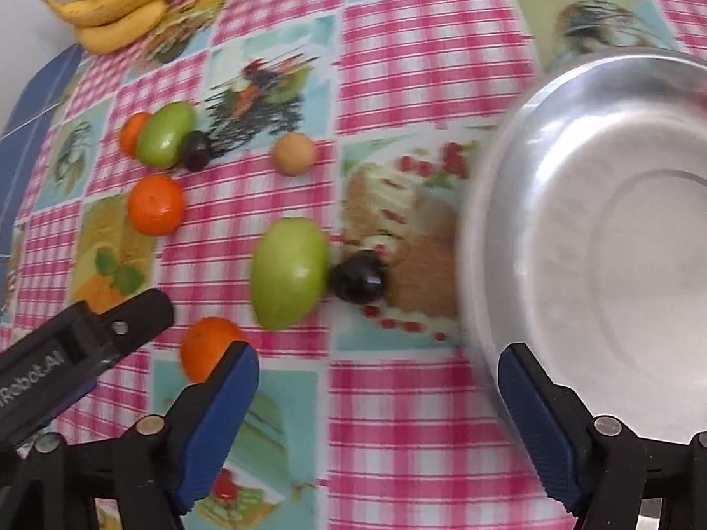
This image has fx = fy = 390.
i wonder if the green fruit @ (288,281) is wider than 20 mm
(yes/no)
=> Yes.
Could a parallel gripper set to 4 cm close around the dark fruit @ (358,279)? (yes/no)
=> Yes.
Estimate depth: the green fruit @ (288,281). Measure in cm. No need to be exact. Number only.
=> 17
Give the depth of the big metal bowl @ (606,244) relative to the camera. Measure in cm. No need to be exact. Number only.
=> 17
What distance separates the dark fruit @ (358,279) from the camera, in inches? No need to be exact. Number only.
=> 7
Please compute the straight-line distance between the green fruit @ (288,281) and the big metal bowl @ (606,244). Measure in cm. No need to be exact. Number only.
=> 15
